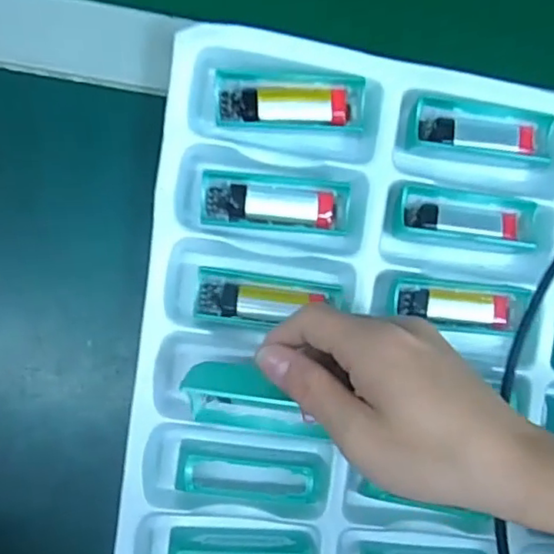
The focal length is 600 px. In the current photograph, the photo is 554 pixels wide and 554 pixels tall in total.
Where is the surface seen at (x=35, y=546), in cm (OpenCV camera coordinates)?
(-13.7, 15.4, 32.2)

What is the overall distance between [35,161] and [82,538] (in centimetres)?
21.0

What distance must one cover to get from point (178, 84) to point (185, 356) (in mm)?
143

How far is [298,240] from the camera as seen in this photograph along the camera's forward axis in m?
0.340

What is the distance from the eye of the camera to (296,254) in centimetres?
34.1

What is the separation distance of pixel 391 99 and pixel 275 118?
6.3 centimetres

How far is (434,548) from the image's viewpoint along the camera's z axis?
333mm

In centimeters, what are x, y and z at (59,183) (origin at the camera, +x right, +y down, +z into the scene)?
(-11.9, -4.7, 34.7)

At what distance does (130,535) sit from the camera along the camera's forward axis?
1.014 ft

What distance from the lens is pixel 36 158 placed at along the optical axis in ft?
1.146

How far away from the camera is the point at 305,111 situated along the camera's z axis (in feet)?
1.126

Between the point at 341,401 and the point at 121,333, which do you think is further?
the point at 121,333

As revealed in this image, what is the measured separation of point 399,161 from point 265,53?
9.3cm

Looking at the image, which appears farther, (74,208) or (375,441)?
(74,208)

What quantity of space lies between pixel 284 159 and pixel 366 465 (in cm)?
17.6

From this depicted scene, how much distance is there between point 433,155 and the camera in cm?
35.0

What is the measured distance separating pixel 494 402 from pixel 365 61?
0.639 feet

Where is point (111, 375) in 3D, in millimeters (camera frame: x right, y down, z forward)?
(-93, 58, 336)

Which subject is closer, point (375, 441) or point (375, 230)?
point (375, 441)

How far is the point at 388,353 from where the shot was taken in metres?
0.243

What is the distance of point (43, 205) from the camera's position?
0.345 m
